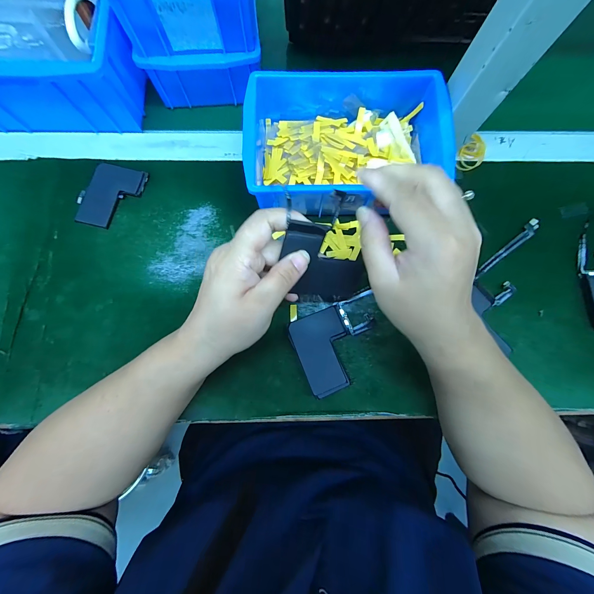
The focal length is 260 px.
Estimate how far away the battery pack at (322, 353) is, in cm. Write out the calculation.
Edge pixels: (295, 351), (373, 318)
Real span ≈ 8.8 cm
Apparent span = √((373 − 295)² + (351 − 318)²) = 85 px
Depth = focal length × real span ÷ apparent span = 260 × 8.8 ÷ 85 = 26.9 cm
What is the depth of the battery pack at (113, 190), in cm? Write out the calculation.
Edge pixels: (118, 165), (102, 228)
Real span ≈ 7.5 cm
Apparent span = √((118 − 102)² + (228 − 165)²) = 65 px
Depth = focal length × real span ÷ apparent span = 260 × 7.5 ÷ 65 = 30.0 cm
